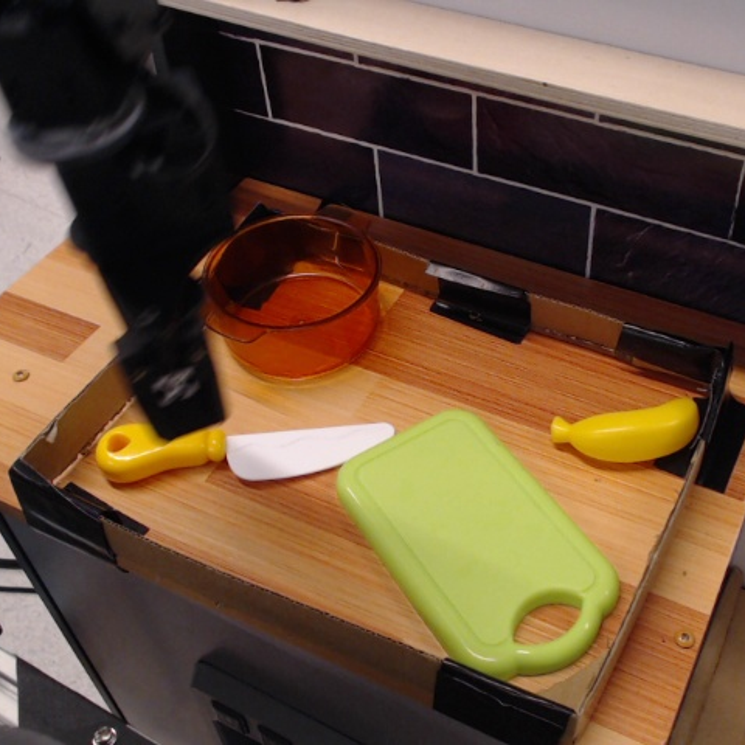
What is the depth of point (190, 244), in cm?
30.0
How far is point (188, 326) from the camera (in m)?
0.295
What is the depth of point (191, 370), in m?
0.302
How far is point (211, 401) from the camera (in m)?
0.327
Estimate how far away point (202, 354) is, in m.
0.300
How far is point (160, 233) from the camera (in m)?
0.297
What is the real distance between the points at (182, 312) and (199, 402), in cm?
6.3
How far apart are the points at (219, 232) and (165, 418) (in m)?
0.066
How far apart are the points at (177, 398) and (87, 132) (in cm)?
9.4
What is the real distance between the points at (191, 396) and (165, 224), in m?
0.061
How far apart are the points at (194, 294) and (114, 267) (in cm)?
7.5
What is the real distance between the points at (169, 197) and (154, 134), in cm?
2.2
